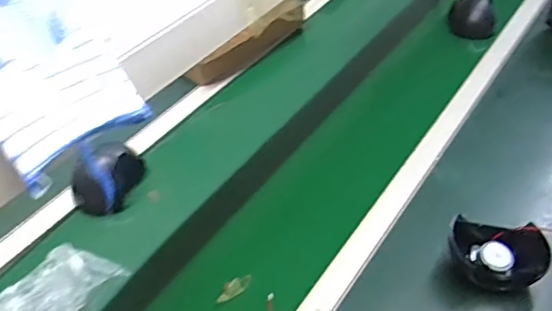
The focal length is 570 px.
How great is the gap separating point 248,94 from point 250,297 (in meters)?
0.64

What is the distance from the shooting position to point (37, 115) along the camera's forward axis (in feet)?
0.97

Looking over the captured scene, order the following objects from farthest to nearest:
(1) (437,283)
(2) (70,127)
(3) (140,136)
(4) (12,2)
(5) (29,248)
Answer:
(3) (140,136) → (5) (29,248) → (1) (437,283) → (4) (12,2) → (2) (70,127)

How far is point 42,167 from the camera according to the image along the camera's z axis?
11.34 inches

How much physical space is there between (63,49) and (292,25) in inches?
39.10

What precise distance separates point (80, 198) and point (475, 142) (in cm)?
67.0

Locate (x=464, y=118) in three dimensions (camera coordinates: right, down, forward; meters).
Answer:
(0.332, -0.065, 0.978)

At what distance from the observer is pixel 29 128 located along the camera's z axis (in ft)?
0.96

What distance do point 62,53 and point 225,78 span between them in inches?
33.56

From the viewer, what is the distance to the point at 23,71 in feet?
1.01

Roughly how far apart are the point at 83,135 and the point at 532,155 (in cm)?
88.0

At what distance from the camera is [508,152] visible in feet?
3.18

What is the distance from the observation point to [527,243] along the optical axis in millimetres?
750

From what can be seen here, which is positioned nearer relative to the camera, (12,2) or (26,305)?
(12,2)

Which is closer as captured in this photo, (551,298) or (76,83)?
(76,83)

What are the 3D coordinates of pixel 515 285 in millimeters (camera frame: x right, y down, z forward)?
(312, 169, 727)

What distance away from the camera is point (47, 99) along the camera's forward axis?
0.993 ft

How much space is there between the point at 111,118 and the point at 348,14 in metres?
1.23

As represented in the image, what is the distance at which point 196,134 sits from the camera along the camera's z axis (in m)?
1.31

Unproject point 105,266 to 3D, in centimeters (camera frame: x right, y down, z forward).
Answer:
(-24.4, 15.9, 83.8)

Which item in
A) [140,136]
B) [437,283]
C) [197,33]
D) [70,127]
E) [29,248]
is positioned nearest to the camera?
[70,127]

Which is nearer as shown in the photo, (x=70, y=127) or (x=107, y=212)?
(x=70, y=127)

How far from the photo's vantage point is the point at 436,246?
0.80 m
